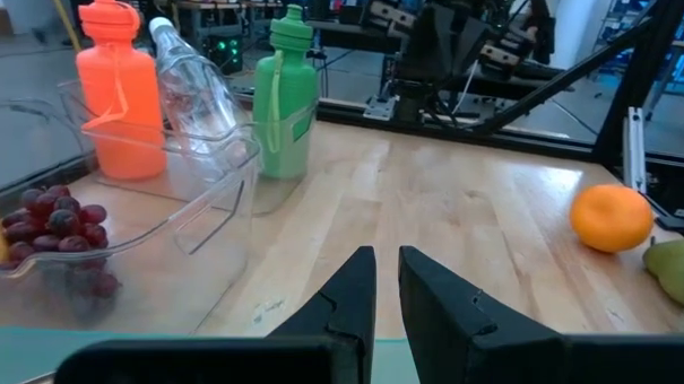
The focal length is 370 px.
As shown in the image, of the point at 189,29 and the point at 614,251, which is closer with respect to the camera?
the point at 614,251

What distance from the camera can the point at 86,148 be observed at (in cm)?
41.6

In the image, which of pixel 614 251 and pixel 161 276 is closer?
pixel 161 276

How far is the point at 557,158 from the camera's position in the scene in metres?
0.646

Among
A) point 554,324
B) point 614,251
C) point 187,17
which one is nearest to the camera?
point 554,324

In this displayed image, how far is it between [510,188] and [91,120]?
1.746 ft

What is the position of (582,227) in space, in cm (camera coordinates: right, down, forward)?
(25.4, 3.8, 37.7)

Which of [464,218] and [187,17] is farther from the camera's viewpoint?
[187,17]

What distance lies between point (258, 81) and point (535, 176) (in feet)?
1.417

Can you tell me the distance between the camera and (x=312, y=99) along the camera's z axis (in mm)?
439

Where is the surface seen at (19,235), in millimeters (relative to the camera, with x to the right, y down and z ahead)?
(-221, 30, 254)

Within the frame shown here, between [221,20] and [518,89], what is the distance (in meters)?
4.467

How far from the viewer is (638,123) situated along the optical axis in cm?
57.8

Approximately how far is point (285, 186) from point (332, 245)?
125mm

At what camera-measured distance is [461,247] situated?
0.373 m

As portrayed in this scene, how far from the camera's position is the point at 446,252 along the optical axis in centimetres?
36.4

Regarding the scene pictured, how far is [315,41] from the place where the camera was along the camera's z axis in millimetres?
1122

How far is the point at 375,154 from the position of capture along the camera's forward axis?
1.908 ft

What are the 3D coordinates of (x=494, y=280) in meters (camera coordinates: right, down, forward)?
(0.140, 0.081, 0.331)

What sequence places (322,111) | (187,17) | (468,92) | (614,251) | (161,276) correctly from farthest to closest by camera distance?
1. (187,17)
2. (468,92)
3. (322,111)
4. (614,251)
5. (161,276)

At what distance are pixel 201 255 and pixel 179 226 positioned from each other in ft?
0.160

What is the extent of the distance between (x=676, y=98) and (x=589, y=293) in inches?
209.16

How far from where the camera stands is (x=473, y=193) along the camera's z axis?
19.16 inches
